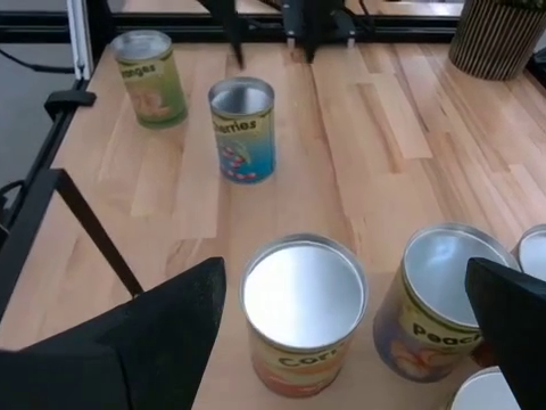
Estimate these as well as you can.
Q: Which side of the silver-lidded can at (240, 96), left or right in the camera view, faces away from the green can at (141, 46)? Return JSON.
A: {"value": "right"}
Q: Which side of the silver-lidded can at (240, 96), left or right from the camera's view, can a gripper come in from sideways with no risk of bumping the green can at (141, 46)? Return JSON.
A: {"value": "right"}
